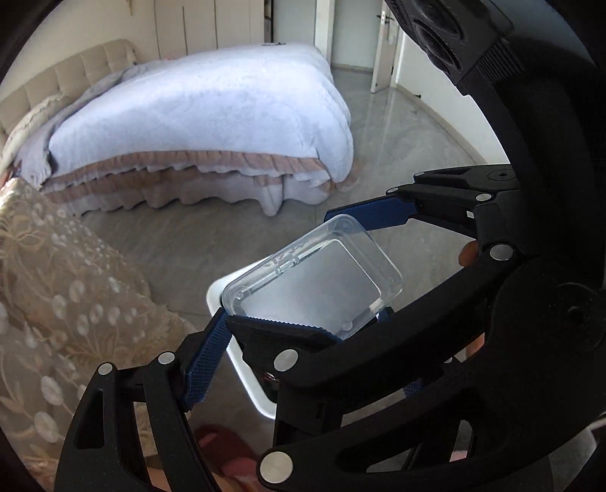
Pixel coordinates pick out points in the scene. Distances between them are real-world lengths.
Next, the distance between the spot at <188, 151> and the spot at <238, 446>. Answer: ~77.8 centimeters
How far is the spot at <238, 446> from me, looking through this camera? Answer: ~36.8 centimeters
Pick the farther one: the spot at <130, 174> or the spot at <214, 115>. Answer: the spot at <130, 174>
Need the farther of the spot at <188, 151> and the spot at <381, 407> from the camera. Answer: the spot at <188, 151>
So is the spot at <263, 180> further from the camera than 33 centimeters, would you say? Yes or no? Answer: yes
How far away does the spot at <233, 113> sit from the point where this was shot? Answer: ~49.3 centimeters
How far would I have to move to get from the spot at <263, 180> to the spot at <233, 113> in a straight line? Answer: ~21.1 centimeters
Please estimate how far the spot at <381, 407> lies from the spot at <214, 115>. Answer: ~82.7 centimeters
